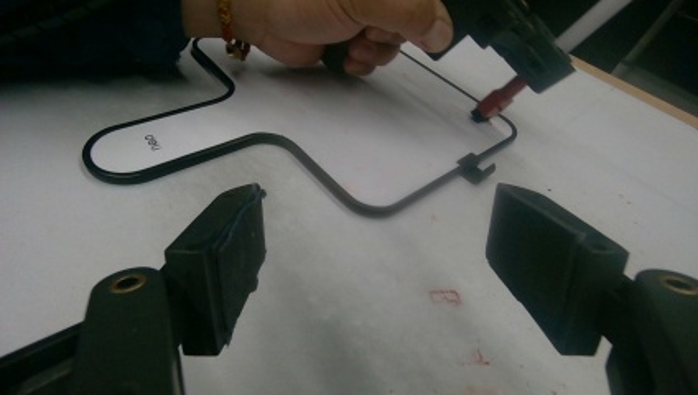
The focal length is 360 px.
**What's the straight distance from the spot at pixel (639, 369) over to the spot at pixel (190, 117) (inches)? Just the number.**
8.3

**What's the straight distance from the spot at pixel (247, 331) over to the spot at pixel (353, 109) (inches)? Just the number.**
6.2

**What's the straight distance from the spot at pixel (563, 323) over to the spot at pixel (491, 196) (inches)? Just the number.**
5.6

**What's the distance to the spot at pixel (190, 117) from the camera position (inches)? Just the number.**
7.9

